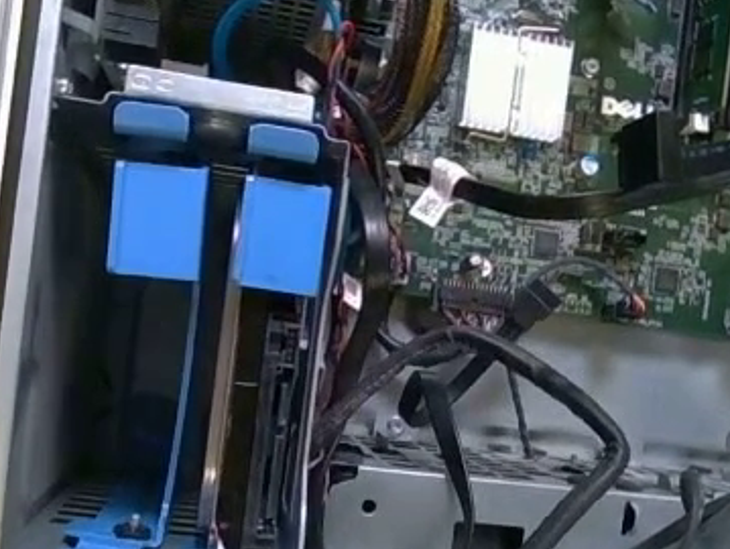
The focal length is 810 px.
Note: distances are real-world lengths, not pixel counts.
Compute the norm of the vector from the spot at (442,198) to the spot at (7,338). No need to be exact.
about 138 millimetres
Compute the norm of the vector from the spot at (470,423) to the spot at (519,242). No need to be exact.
about 80 millimetres
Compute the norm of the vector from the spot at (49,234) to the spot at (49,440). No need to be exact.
about 64 millimetres
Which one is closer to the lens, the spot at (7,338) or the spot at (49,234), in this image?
the spot at (7,338)
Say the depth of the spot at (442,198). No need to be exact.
about 255 millimetres
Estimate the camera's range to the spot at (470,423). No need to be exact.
about 345 millimetres
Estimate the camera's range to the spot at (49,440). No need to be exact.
about 227 millimetres
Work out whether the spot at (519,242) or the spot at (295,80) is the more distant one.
the spot at (519,242)
